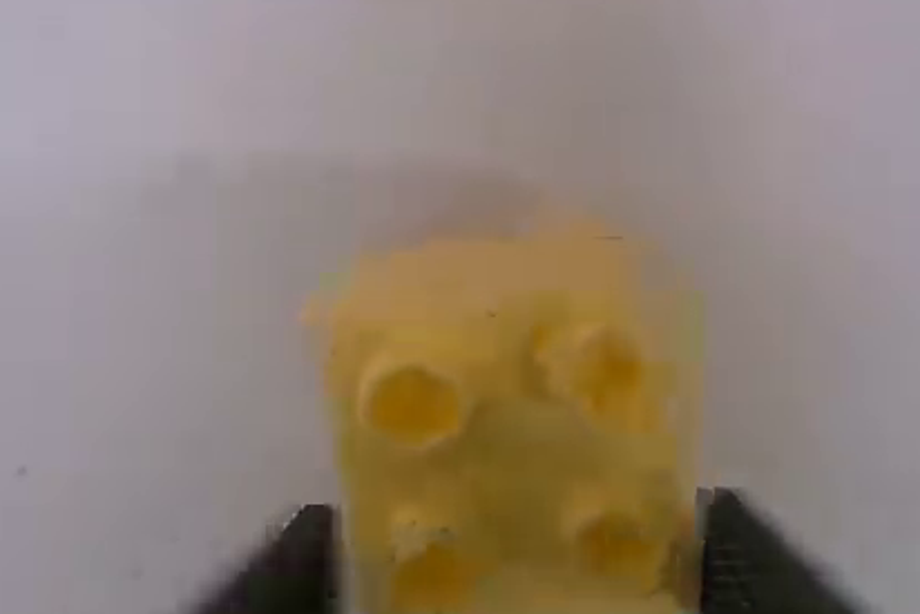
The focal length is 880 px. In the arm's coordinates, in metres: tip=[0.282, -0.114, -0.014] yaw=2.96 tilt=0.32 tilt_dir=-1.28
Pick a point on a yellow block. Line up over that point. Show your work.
Yellow block: pixel (510, 454)
Where the gripper would land: (521, 543)
Error right in the image ≈ 0.001 m
Error up in the image ≈ 0.015 m
Image right, in the arm's axes = (cos(yaw), sin(yaw)) = (cos(2.96), sin(2.96)) = (-0.984, 0.181)
Image up, in the arm's axes = (-sin(yaw), cos(yaw)) = (-0.181, -0.984)
Move = error right × image right + error up × image up = 0.001 × (-0.984, 0.181) + 0.015 × (-0.181, -0.984) = (-0.004, -0.015) m
Target = tip + move = (0.282, -0.114) + (-0.004, -0.015) = (0.278, -0.129) m
Distance to move = √((-0.004)² + (-0.015)²) = 0.016 m
Already lined up (within 0.02 m)? 0.016 < 0.02, so yes
